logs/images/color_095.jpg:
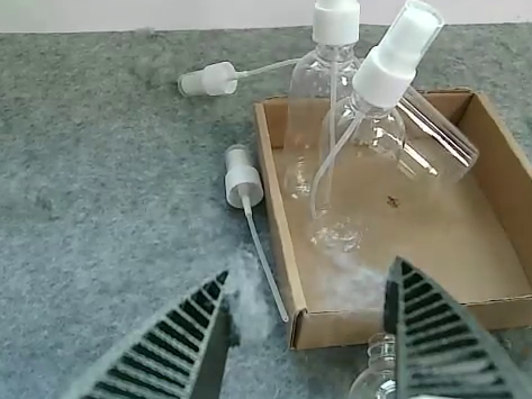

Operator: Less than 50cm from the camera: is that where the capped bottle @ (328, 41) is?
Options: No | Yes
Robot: Yes
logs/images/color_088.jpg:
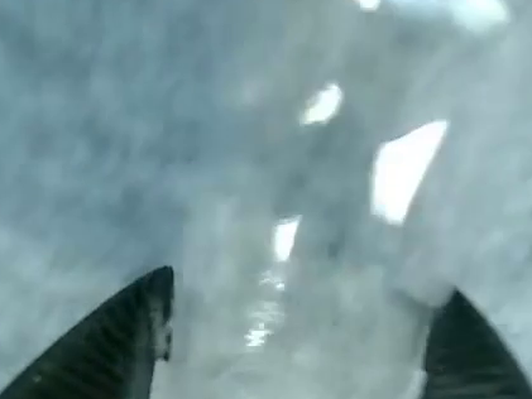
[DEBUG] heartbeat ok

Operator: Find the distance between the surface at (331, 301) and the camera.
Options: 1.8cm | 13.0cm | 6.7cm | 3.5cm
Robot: 13.0cm
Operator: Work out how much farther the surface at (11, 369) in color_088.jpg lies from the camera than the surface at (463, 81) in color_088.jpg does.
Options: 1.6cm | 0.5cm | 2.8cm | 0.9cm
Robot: 2.8cm
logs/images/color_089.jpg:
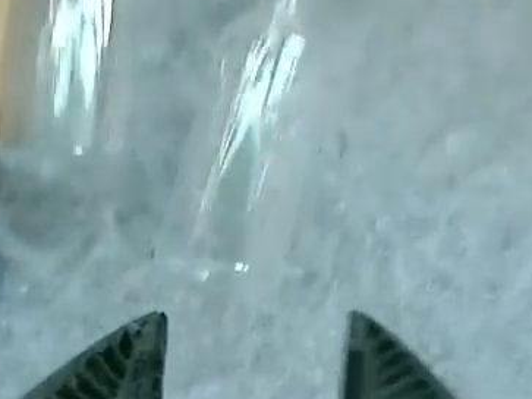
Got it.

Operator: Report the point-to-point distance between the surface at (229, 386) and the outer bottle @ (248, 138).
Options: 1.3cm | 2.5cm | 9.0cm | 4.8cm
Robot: 9.0cm
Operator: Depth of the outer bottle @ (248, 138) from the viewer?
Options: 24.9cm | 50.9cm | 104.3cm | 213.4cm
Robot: 24.9cm
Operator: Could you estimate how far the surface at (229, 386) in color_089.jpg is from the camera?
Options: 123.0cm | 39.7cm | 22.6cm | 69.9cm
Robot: 22.6cm
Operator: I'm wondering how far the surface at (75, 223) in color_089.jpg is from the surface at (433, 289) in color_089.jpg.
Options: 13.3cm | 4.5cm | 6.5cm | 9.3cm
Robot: 13.3cm
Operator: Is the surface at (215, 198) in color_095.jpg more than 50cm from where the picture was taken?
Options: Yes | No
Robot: No
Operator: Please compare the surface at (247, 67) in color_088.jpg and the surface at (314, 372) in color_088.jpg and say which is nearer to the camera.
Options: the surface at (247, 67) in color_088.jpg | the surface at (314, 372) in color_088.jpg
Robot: the surface at (247, 67) in color_088.jpg
